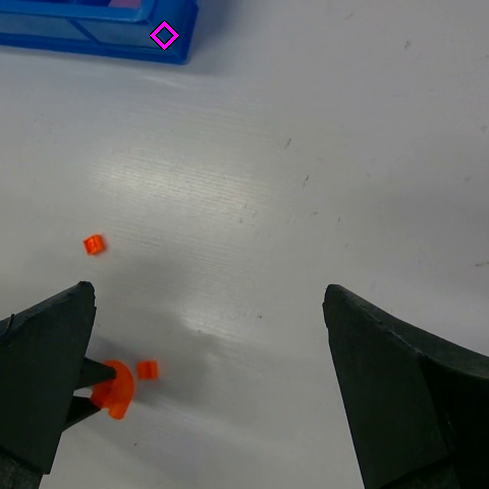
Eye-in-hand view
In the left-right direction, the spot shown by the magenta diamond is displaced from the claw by 4.5 centimeters left.
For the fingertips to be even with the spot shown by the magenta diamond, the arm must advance 26.1 centimeters.
